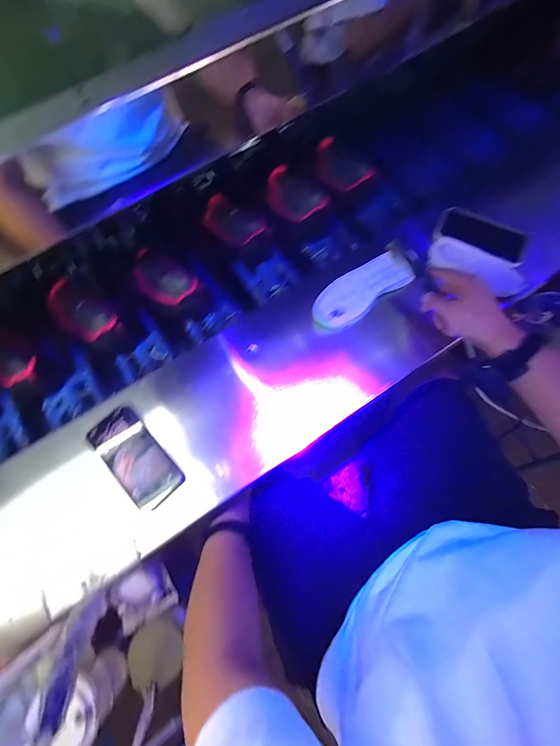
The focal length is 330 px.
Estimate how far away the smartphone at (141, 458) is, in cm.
50.8
